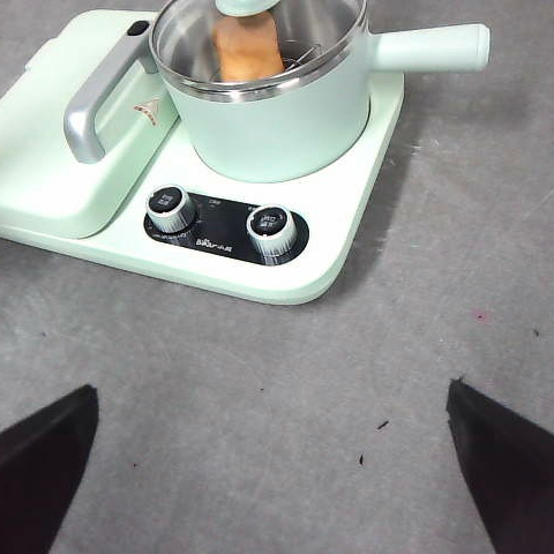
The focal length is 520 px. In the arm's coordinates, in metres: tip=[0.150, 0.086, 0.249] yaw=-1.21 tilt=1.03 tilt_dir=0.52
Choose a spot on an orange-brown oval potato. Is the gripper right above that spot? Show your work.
Orange-brown oval potato: pixel (242, 47)
Going straight down, the gripper lands: below the image
Error right in the image ≈ -0.044 m
Error up in the image ≈ 0.301 m
Image right, in the arm's axes = (cos(yaw), sin(yaw)) = (cos(-1.21), sin(-1.21)) = (0.353, -0.936)
Image up, in the arm's axes = (-sin(yaw), cos(yaw)) = (0.936, 0.353)
Move = error right × image right + error up × image up = -0.044 × (0.353, -0.936) + 0.301 × (0.936, 0.353) = (0.266, 0.147) m
New position = tip + move = (0.150, 0.086) + (0.266, 0.147) = (0.416, 0.233) m
Length of the move = √(0.266² + 0.147²) = 0.304 m
Lined up (within 0.02 m)? 0.304 ≥ 0.02, so no
